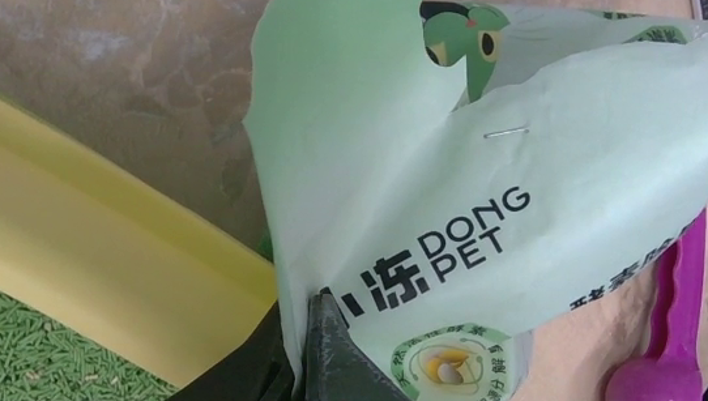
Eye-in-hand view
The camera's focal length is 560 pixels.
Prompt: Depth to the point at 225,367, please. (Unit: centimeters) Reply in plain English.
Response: Measured from the camera, the point at 225,367 is 9.1 cm away.

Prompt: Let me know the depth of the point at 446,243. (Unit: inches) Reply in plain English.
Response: Along the camera's viewing axis, the point at 446,243 is 5.9 in out.

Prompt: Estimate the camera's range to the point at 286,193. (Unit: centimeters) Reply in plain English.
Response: Measured from the camera, the point at 286,193 is 13.2 cm away.

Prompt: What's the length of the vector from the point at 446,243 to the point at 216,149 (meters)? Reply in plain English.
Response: distance from the point at 446,243 to the point at 216,149 is roughly 0.169 m

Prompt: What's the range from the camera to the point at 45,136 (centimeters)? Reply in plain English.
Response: The estimated depth of the point at 45,136 from the camera is 17.3 cm.

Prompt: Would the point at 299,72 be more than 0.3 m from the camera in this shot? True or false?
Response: false

